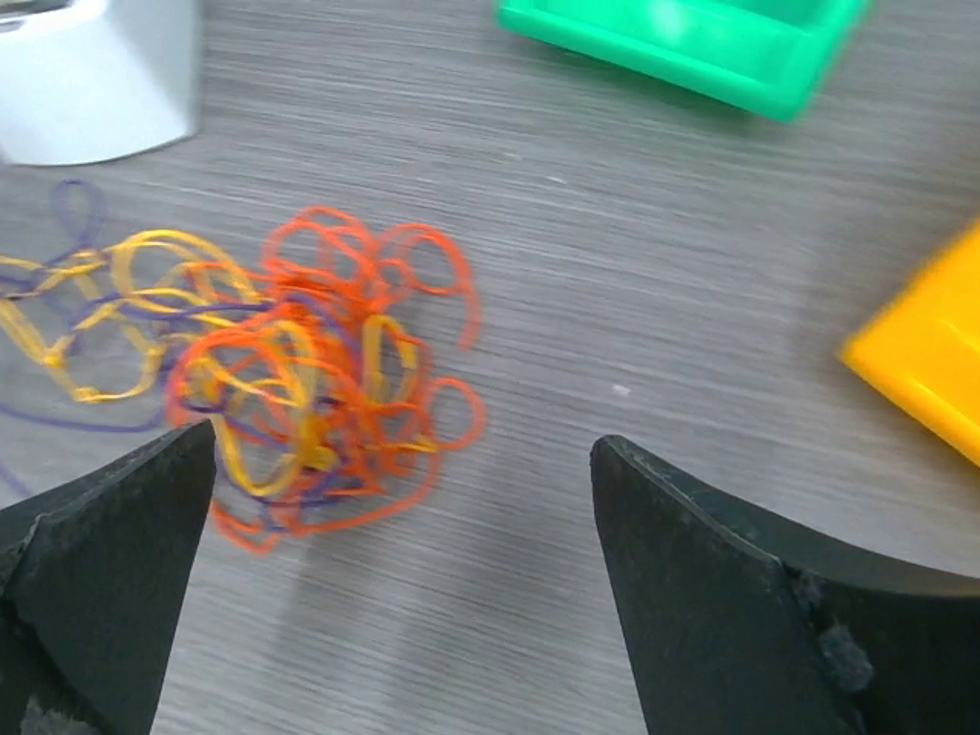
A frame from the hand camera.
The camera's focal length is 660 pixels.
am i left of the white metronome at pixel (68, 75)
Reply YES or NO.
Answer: NO
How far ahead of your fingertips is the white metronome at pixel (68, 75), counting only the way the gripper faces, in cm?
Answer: approximately 17 cm
